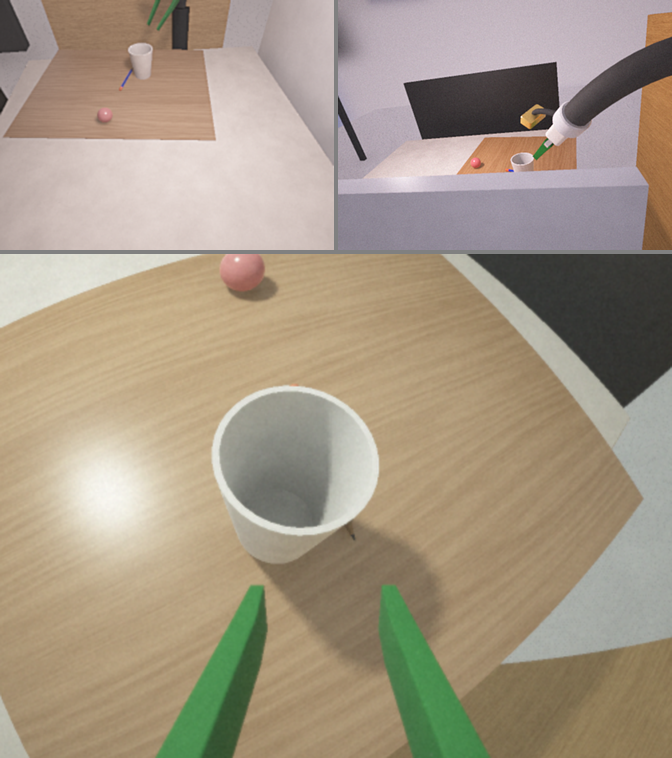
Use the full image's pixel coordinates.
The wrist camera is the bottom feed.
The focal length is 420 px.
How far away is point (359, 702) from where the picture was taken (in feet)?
0.757

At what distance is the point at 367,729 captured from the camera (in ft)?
0.740

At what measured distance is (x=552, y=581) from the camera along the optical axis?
29.2 cm

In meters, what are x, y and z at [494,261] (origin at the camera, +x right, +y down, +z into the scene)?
(0.262, -0.392, 0.566)

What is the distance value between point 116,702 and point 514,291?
0.723 metres

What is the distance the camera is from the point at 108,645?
20.9 cm

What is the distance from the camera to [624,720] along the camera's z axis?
0.455m

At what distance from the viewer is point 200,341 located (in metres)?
0.300

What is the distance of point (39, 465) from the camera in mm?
234

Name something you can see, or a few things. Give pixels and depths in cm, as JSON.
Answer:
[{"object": "ball", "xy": [243, 269], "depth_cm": 29.9}, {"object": "cup", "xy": [292, 469], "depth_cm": 24.5}]

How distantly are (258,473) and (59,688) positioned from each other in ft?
0.583

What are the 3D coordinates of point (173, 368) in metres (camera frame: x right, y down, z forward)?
(-0.122, -0.103, 0.286)

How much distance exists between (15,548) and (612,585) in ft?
5.974

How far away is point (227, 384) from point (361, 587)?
17.2 cm

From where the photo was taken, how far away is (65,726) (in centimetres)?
18.3
